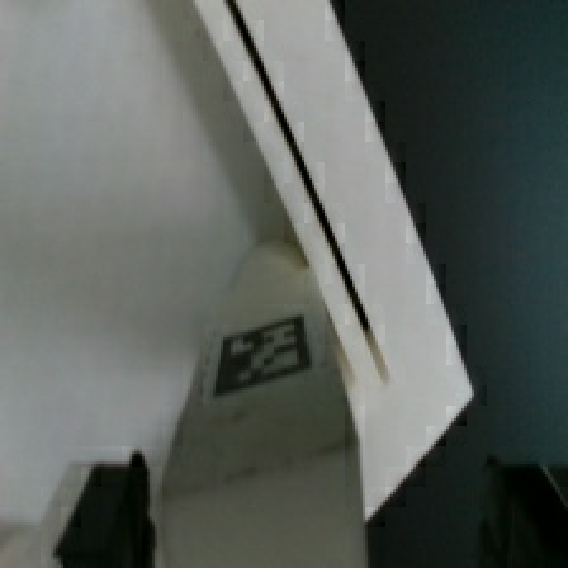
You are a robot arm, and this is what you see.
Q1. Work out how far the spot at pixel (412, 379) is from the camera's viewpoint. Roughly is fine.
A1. 5 inches

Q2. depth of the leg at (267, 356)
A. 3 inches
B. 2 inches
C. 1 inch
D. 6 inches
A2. A

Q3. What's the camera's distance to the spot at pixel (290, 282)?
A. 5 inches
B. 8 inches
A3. A

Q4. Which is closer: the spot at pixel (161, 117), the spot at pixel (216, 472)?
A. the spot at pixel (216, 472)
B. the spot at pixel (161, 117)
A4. A

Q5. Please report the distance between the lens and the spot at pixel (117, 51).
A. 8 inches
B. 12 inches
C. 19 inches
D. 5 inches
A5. D

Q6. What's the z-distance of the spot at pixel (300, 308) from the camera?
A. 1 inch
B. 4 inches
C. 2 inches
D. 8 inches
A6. B

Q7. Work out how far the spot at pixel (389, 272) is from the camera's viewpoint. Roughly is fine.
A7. 5 inches

